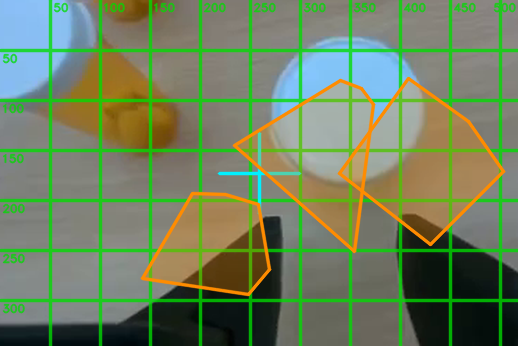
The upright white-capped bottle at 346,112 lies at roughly 78 millimeters from the camera.
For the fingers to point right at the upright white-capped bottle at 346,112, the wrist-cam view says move up.
